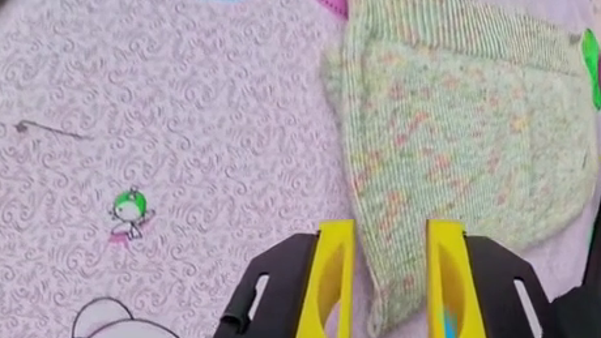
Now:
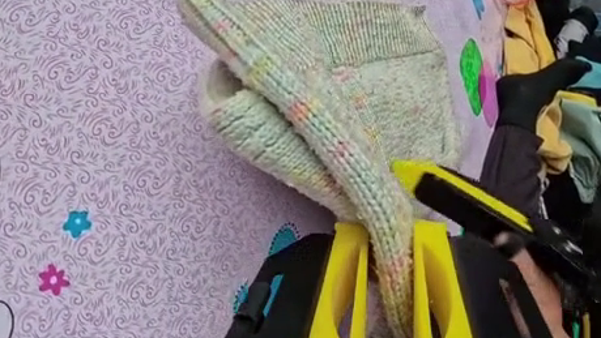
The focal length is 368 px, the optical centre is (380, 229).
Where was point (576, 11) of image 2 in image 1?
out of view
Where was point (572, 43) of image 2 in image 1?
out of view
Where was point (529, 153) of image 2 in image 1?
out of view
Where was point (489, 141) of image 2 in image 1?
out of view
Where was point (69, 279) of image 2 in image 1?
out of view
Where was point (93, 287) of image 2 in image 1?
out of view
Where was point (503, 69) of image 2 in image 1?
out of view
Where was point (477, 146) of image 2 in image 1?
out of view
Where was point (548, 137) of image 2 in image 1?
out of view
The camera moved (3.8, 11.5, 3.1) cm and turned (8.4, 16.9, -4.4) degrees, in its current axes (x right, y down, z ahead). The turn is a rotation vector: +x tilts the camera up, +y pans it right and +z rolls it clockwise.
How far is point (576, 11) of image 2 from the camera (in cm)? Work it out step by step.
Same point in image 1: out of view, so can't triangulate
Depth by eye ≈ 105.6 cm
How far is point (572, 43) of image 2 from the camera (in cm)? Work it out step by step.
Same point in image 1: out of view, so can't triangulate
Depth by eye ≈ 100.3 cm
